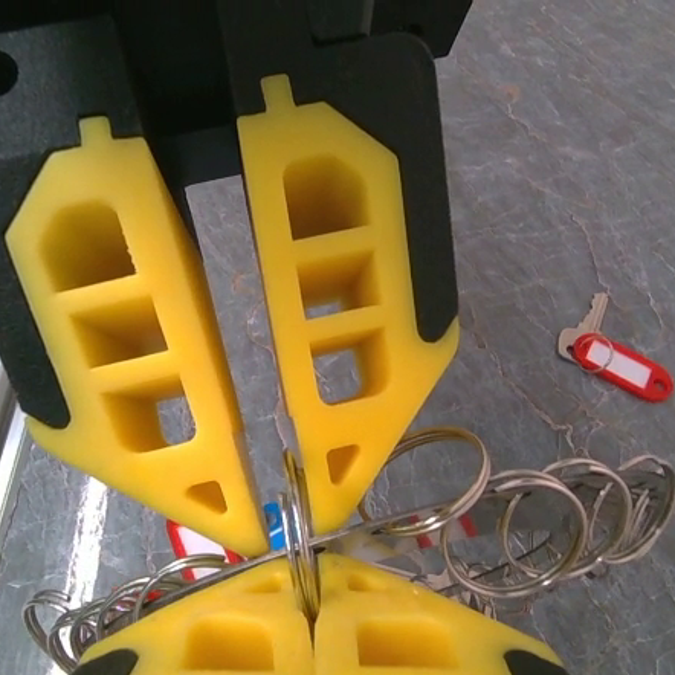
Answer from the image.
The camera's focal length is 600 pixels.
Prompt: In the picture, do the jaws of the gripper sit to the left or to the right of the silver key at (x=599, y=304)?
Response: Left

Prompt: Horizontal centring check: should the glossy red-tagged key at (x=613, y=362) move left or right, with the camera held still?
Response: Left

